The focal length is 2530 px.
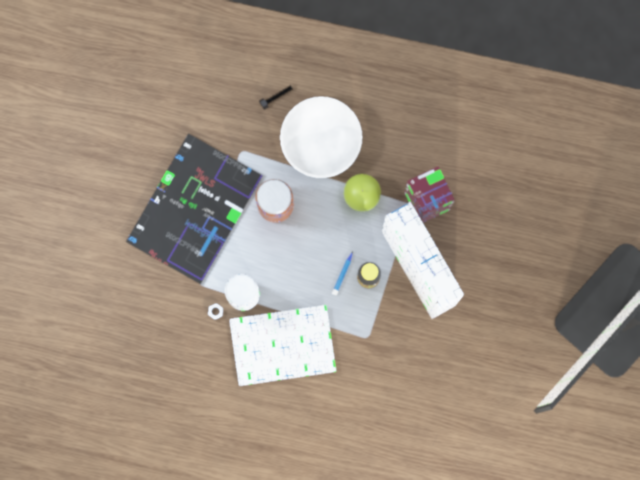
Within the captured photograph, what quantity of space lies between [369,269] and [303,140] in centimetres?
31.7

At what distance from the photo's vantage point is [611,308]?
482.3 centimetres

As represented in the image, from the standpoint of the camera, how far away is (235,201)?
4.841m

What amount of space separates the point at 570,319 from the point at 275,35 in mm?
787

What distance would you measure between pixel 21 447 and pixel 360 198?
31.48 inches

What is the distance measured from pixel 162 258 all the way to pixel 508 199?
26.45 inches

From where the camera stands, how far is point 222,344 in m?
4.829

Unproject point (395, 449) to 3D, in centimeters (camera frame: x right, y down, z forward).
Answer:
(14.3, 39.8, 481.0)

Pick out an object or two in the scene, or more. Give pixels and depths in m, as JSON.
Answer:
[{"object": "bottle", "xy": [369, 275], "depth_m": 4.700}, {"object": "jar", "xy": [274, 200], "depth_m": 4.704}]

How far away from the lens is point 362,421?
4815 mm

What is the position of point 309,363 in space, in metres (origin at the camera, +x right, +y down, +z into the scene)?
(-0.020, 0.235, 4.810)

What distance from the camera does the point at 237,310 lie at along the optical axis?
4.835m

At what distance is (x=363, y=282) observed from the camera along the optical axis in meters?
4.737

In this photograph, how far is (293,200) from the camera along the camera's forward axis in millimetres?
4821

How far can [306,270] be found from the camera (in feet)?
15.882
